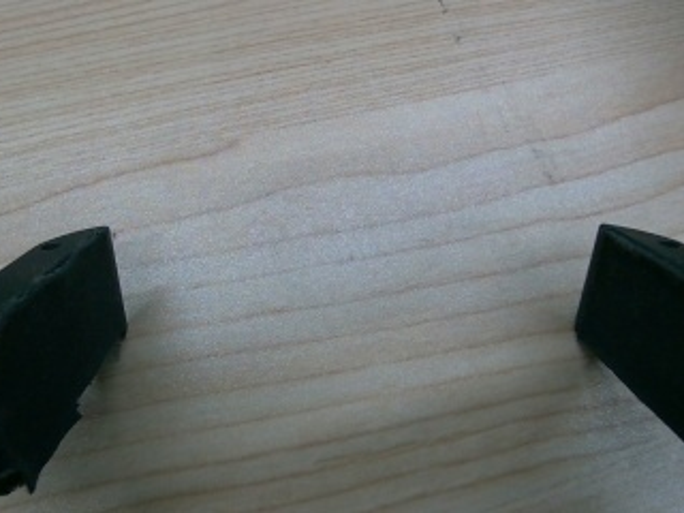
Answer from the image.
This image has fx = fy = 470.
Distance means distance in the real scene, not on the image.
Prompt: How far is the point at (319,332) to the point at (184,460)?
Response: A straight line from the point at (319,332) to the point at (184,460) would be 0.036m long.

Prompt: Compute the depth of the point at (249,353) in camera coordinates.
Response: The distance between the camera and the point at (249,353) comes out to 0.095m.

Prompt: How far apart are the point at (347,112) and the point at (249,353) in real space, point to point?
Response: From the point at (347,112) to the point at (249,353) it is 0.065m.

